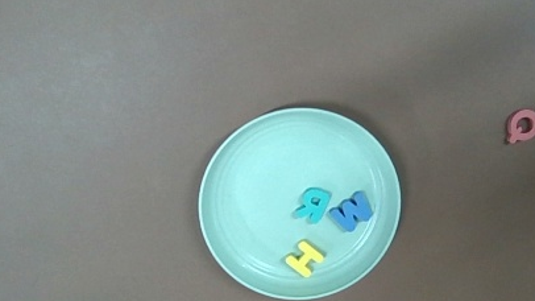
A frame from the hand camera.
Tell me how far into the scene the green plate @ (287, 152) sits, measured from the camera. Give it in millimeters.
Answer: approx. 510mm
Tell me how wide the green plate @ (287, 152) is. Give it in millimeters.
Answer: approx. 198mm
